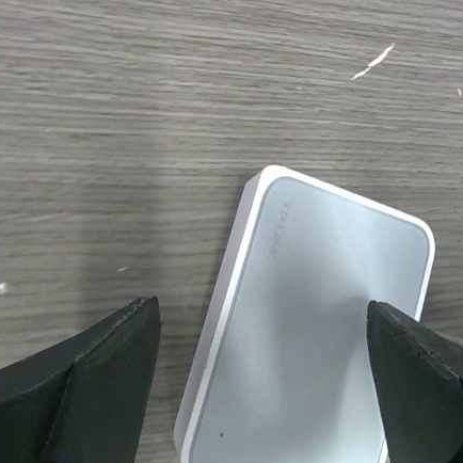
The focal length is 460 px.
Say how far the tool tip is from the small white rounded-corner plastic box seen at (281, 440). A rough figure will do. Approx. 4 cm.
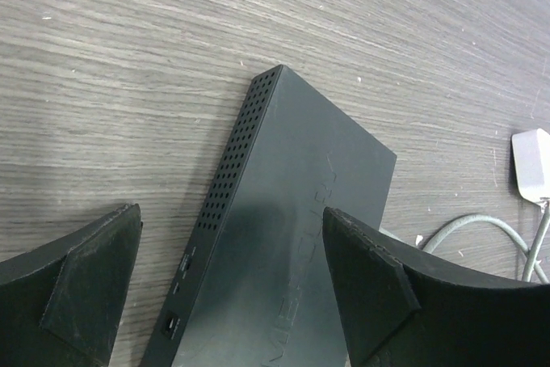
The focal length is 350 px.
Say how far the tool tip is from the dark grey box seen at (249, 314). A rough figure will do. Approx. 4 cm.
